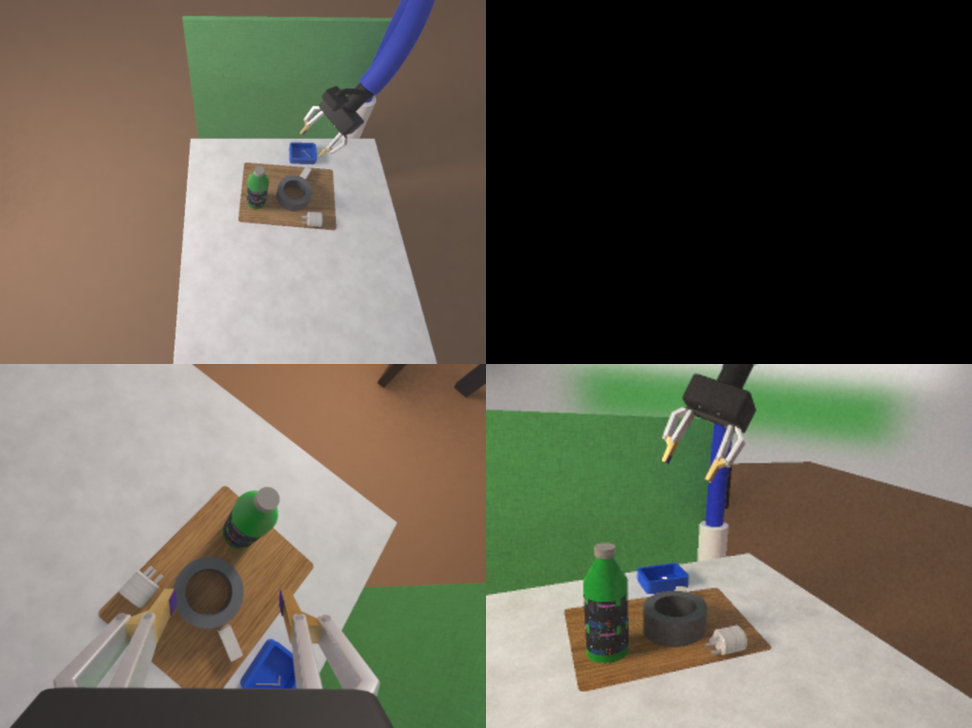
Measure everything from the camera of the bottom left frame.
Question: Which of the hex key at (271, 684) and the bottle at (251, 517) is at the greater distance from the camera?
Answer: The hex key.

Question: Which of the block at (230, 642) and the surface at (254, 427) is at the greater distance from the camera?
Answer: The surface at (254, 427).

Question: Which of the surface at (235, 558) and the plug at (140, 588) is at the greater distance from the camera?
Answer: The surface at (235, 558).

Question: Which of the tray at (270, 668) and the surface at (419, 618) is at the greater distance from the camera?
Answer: The surface at (419, 618).

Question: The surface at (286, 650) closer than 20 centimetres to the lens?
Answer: No.

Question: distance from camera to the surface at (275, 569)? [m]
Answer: 0.496 metres.

